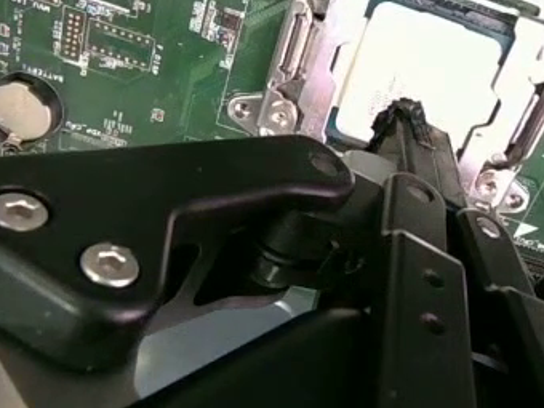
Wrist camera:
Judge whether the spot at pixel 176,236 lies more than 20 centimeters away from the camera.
No.
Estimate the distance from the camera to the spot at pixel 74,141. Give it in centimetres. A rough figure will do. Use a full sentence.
In camera coordinates, the spot at pixel 74,141 has a depth of 22 centimeters.
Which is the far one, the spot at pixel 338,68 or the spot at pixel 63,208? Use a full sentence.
Seen from the camera, of the spot at pixel 338,68 and the spot at pixel 63,208 the further one is the spot at pixel 338,68.
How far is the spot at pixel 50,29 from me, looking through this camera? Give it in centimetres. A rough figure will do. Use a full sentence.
The distance from the camera to the spot at pixel 50,29 comes out to 20 centimeters.
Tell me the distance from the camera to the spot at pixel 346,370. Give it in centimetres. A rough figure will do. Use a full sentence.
The range from the camera to the spot at pixel 346,370 is 8 centimeters.
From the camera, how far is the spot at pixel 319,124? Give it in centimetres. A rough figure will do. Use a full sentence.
The spot at pixel 319,124 sits 20 centimeters from the camera.
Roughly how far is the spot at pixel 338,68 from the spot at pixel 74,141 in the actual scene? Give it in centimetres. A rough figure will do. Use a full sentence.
A straight line from the spot at pixel 338,68 to the spot at pixel 74,141 would be 9 centimeters long.
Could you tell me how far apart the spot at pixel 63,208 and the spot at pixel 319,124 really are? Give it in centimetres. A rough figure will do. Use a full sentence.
The direct distance between the spot at pixel 63,208 and the spot at pixel 319,124 works out to 12 centimeters.
